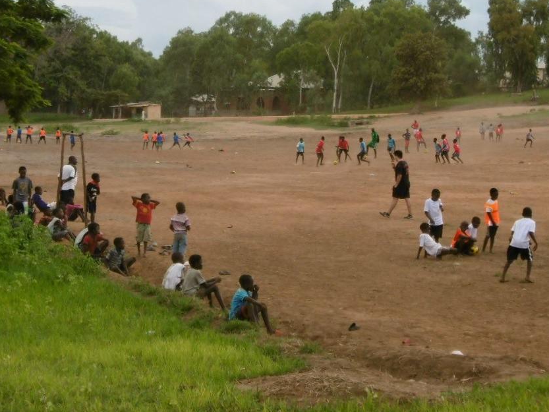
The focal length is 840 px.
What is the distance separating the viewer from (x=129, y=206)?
26.4 meters

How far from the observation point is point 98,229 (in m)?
17.5

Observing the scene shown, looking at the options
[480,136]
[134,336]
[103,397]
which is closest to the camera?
[103,397]

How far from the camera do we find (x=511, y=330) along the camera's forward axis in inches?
476

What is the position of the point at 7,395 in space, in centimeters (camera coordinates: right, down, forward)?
(-259, 183, 818)

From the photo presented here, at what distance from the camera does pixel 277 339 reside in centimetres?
1101

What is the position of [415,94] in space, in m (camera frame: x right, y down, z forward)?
(12.66, -10.02, 75.72)

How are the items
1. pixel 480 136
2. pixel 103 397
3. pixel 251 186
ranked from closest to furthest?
pixel 103 397, pixel 251 186, pixel 480 136

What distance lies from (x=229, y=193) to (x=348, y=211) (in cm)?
611

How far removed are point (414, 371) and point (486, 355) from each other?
113 centimetres

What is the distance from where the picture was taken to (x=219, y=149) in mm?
55350

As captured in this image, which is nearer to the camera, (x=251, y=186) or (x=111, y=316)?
(x=111, y=316)

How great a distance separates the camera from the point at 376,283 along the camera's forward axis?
50.8 ft

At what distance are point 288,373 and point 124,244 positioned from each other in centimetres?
1023

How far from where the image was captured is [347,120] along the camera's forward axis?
235 ft

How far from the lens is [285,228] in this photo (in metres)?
21.9

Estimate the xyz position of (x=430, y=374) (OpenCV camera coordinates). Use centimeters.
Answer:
(173, 188, 953)

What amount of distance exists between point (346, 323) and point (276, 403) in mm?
4535

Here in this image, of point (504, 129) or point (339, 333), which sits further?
point (504, 129)

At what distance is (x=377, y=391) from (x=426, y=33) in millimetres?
74798

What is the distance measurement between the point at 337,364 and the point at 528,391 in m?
2.47

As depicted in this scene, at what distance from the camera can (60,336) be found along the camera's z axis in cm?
1118

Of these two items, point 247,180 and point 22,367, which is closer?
point 22,367
